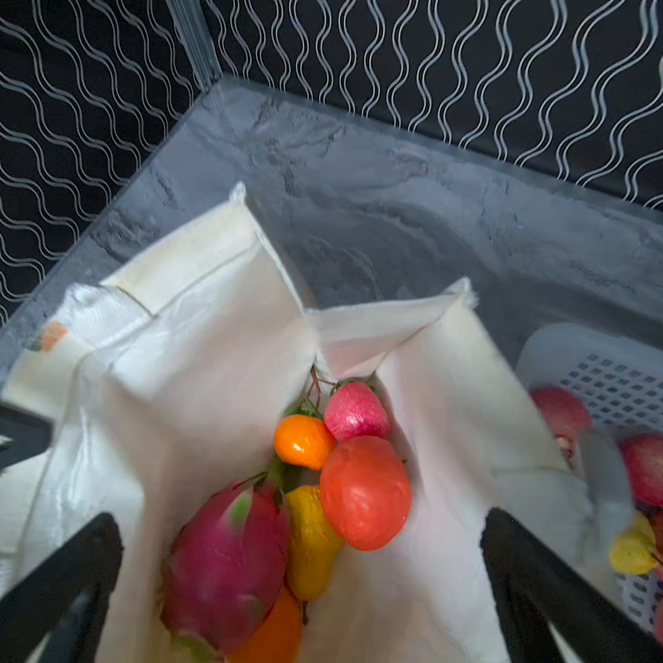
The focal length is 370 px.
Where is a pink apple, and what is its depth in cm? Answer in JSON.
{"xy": [355, 410], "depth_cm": 33.6}
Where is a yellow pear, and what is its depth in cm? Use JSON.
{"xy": [310, 539], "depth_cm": 30.5}
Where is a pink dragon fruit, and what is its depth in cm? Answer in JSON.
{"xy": [227, 562], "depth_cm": 25.3}
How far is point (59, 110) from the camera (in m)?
0.53
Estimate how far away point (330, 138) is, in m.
0.58
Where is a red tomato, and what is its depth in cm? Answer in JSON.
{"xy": [363, 490], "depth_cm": 27.1}
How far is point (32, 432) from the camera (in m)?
0.19
